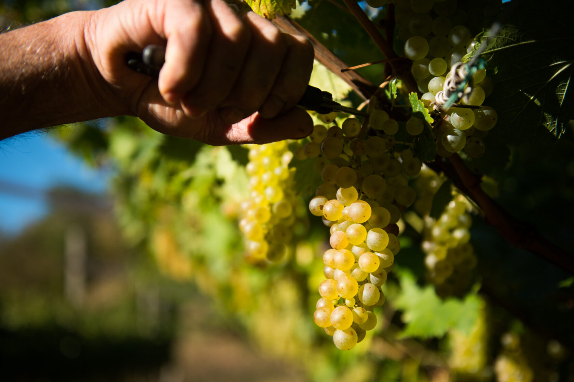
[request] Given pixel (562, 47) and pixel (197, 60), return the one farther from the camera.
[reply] Pixel (562, 47).
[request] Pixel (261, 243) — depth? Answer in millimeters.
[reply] About 488 millimetres.
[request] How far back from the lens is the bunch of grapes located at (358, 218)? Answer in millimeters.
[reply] About 326 millimetres.
